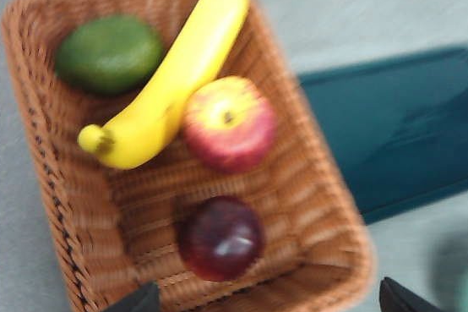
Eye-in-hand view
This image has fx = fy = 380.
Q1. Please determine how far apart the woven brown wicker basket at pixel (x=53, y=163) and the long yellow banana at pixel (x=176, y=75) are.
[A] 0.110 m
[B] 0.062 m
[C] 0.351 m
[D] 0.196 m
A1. [A] 0.110 m

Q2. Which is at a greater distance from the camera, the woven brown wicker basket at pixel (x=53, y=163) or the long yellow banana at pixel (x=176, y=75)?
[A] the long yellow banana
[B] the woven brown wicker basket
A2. [A] the long yellow banana

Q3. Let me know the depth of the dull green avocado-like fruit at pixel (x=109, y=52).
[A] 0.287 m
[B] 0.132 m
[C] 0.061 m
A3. [A] 0.287 m

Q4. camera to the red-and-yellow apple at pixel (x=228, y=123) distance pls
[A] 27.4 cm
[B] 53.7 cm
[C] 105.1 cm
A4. [A] 27.4 cm

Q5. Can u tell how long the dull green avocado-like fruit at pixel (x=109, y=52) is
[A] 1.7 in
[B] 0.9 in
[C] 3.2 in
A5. [C] 3.2 in

